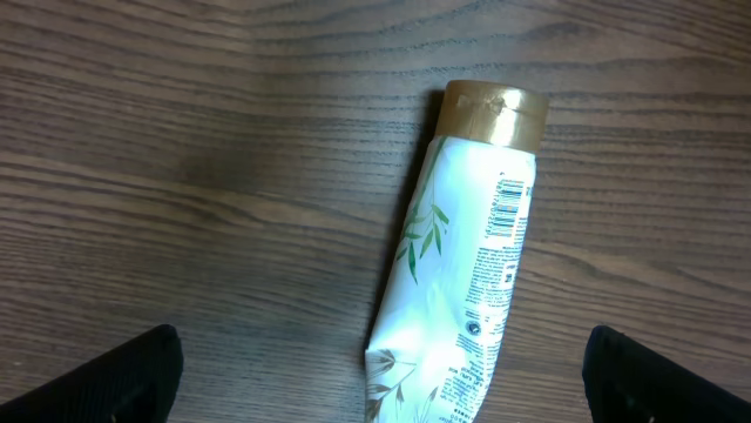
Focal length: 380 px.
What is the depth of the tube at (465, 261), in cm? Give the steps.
Actual size ≈ 5.7 cm
Opposite edges: (400, 242), (514, 277)
Size in the image = √((514 − 400)² + (277 − 242)²) = 119 px
Depth = focal length × actual size / size in the image = 380 × 5.7 / 119 = 18.2 cm
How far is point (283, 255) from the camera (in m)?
0.209
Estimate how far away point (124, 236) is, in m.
0.198
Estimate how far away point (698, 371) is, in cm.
25.2
